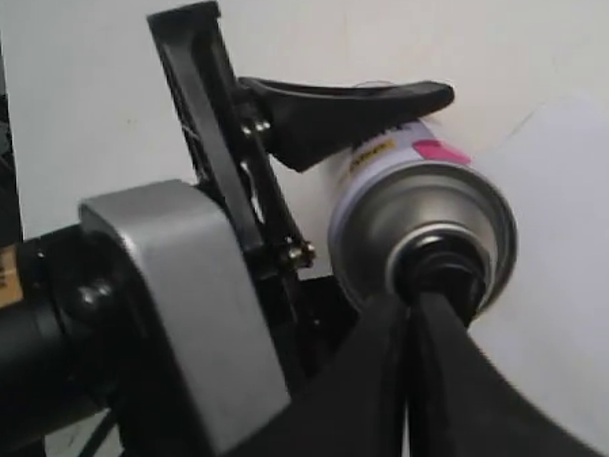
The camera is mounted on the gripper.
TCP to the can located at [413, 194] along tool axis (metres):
0.118
